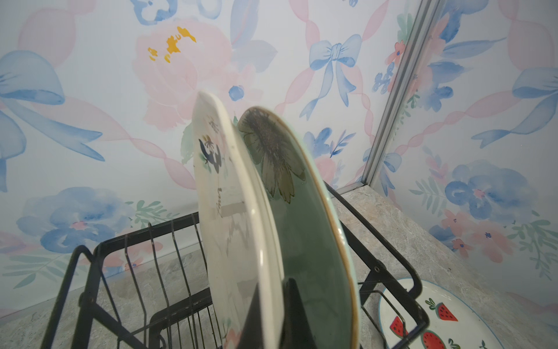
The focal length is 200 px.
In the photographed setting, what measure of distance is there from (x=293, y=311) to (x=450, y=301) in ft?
1.722

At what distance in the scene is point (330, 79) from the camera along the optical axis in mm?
466

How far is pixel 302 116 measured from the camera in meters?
0.483

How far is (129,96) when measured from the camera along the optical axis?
0.312 meters

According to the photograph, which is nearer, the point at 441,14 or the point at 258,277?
the point at 258,277

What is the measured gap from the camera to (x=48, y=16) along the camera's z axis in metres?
0.239

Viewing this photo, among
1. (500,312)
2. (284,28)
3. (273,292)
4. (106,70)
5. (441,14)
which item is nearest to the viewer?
(273,292)

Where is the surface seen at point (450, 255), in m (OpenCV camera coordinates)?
(0.450, 0.181, 0.498)

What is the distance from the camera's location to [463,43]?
438 mm

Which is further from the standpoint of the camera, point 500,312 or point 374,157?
point 374,157

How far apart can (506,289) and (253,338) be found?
0.732 meters

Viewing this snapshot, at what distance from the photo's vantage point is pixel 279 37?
36.9cm

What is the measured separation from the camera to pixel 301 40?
390mm

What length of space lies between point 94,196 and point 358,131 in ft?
2.171

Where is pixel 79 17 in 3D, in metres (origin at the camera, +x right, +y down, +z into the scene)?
(-0.249, -0.194, 0.250)

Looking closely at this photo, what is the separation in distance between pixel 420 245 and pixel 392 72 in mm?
445

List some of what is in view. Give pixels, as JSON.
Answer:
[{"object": "green plate", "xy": [304, 229]}, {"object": "cream plate", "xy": [229, 211]}]

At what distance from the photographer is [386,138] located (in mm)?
637
